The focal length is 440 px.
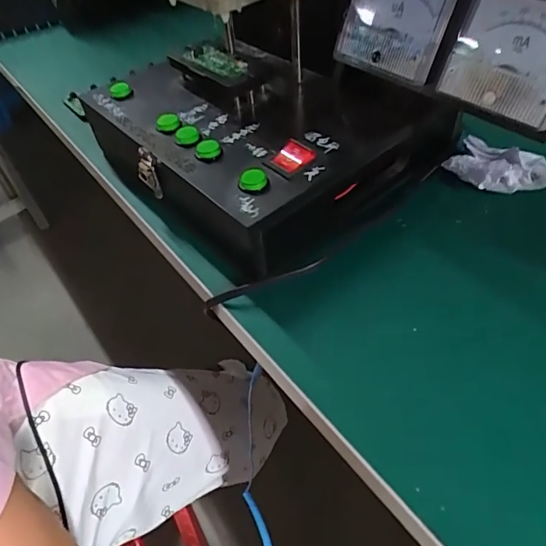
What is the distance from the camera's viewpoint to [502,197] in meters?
0.308

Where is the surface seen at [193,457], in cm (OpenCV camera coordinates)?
(-8.6, 19.9, 47.4)

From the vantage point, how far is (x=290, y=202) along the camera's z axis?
0.249 m

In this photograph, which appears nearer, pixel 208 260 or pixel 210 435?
pixel 208 260

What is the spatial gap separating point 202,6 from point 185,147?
0.087 m

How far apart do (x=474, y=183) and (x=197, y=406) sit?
0.355m

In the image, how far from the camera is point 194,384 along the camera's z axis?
0.519 meters

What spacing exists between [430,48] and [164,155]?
0.177m

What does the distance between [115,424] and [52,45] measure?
1.478 feet

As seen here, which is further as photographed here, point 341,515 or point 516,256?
point 341,515

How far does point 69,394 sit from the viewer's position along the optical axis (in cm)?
41.5

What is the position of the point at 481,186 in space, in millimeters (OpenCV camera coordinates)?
(146, -61, 309)

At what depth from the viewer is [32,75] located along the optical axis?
1.600ft

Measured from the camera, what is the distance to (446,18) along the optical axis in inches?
10.20

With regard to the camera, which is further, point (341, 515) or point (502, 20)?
point (341, 515)

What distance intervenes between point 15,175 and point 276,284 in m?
1.155

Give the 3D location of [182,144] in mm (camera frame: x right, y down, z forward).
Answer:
(-60, -85, 292)

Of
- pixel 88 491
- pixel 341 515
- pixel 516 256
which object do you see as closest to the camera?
pixel 516 256

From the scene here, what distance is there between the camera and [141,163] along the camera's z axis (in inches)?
11.78

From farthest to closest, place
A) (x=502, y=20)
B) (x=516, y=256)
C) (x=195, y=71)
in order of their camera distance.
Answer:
(x=195, y=71)
(x=516, y=256)
(x=502, y=20)

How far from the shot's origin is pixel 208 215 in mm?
296

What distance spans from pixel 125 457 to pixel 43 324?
0.957 m

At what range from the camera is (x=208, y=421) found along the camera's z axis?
19.49 inches
